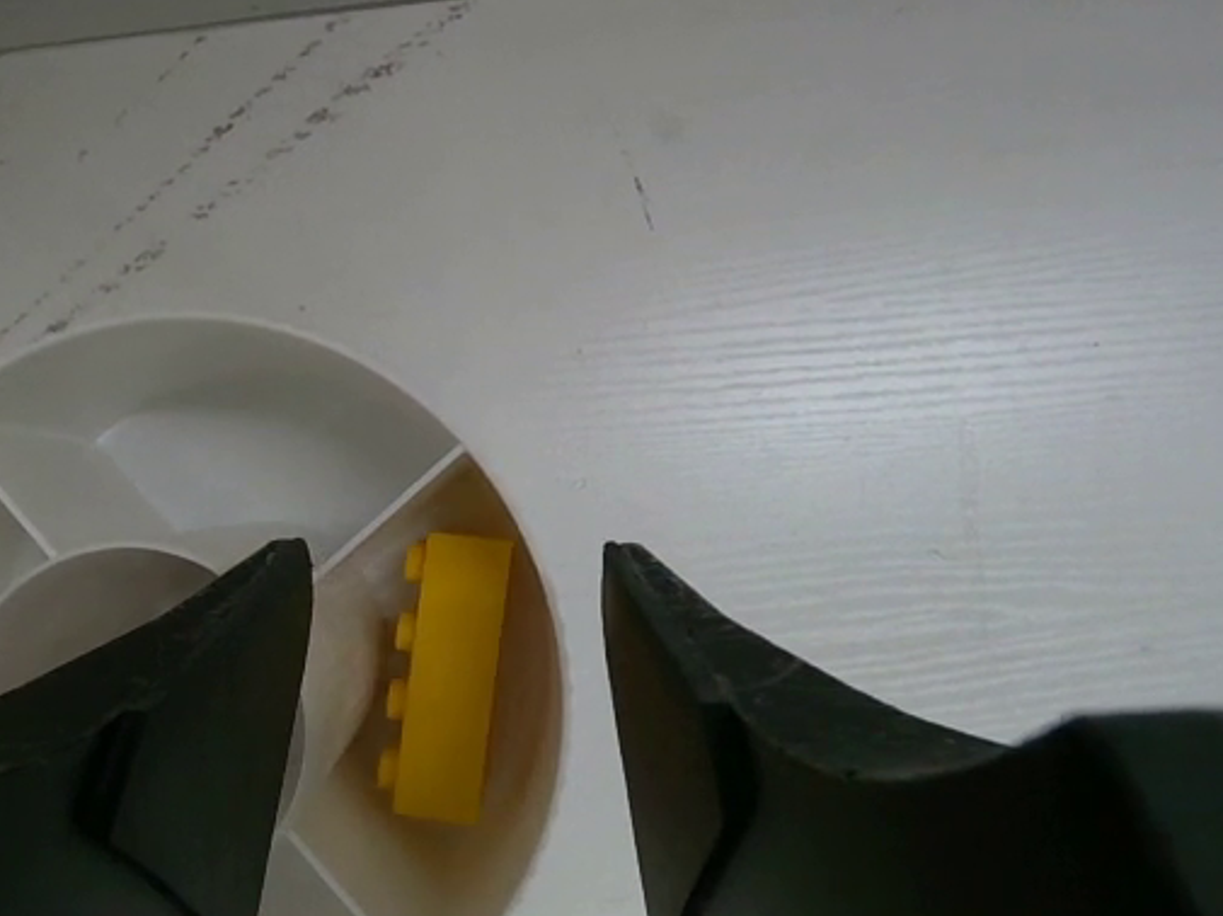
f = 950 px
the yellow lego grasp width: 1.9 centimeters
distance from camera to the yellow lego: 21.0 centimeters
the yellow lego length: 6.3 centimeters
